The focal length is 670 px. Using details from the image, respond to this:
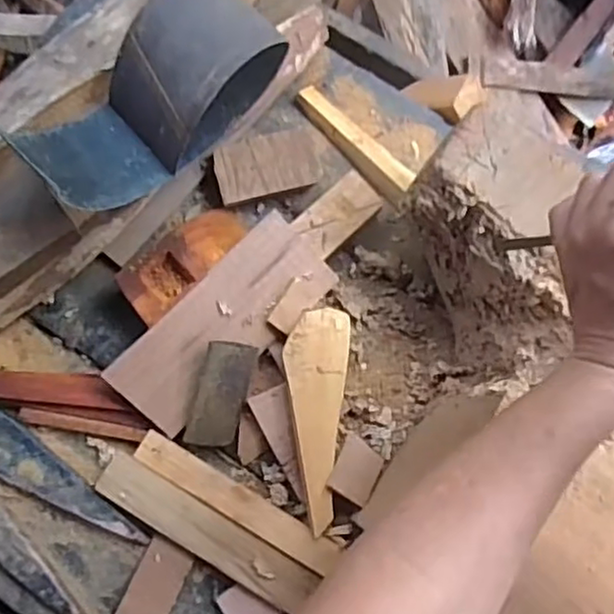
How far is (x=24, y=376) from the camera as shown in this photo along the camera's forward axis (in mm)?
586

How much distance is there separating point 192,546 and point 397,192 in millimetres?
391

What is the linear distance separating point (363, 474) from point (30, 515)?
0.988 feet

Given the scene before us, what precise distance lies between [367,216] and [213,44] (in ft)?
0.706

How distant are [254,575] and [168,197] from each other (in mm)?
356

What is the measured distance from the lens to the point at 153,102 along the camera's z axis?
0.540 m

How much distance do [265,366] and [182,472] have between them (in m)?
0.121

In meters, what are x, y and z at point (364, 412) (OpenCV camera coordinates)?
(0.053, 0.100, 0.631)

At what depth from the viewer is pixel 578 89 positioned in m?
1.267

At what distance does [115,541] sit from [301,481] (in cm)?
17.8

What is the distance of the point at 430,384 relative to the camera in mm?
634

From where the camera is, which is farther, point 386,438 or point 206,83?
point 386,438

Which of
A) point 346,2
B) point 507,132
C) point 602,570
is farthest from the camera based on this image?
point 346,2

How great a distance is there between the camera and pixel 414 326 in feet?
2.153

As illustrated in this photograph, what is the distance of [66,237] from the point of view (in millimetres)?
580

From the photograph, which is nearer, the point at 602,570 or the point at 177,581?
the point at 602,570

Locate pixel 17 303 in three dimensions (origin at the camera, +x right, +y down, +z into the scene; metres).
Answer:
(-0.262, -0.003, 0.587)

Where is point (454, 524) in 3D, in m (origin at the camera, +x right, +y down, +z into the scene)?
(0.067, 0.100, 0.311)

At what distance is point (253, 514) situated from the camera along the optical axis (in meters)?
0.586

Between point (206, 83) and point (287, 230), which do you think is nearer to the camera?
point (206, 83)

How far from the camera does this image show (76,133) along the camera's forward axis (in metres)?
0.561

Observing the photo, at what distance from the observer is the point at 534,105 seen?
4.124 ft

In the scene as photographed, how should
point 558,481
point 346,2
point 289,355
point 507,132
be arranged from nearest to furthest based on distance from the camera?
point 558,481 → point 507,132 → point 289,355 → point 346,2
